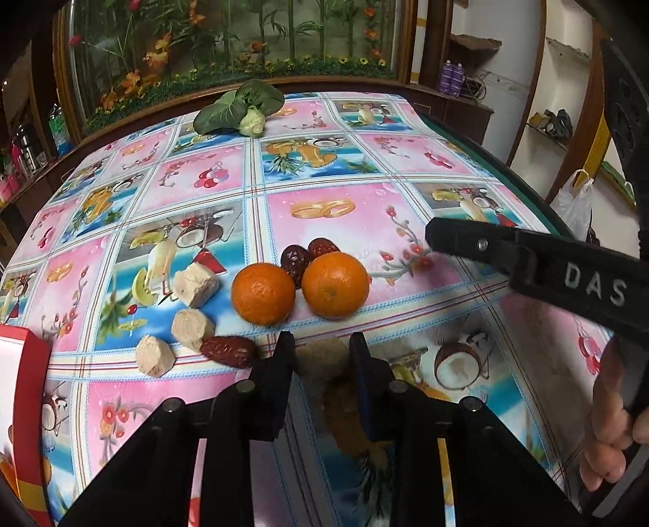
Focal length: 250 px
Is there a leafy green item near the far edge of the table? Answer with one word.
Yes
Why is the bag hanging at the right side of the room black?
The bag hanging on the right is actually white, not black.
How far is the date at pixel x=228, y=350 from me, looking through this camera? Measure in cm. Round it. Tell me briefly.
About 11 cm.
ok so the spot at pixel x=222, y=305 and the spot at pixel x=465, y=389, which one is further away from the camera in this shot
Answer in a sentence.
My answer is the spot at pixel x=222, y=305.
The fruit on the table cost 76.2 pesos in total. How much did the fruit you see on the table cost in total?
76.2 pesos
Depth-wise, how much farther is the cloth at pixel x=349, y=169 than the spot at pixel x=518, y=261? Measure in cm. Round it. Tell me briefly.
19 cm, approximately.
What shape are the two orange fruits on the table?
They are round, like balls.
